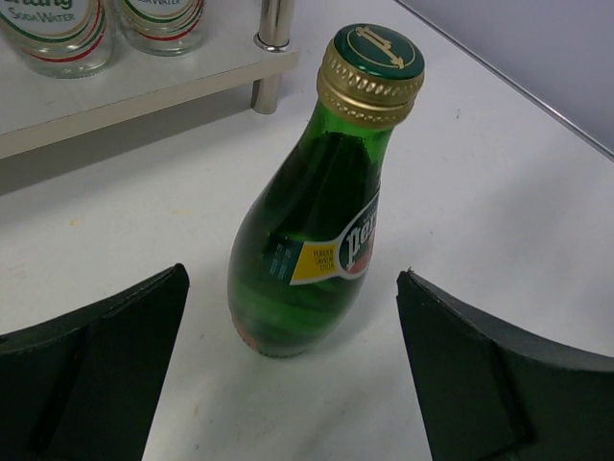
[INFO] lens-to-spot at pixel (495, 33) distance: 537 mm
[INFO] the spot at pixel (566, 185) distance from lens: 385 mm
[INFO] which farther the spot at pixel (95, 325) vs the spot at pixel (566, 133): the spot at pixel (566, 133)
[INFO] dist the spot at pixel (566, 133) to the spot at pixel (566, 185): 95 mm
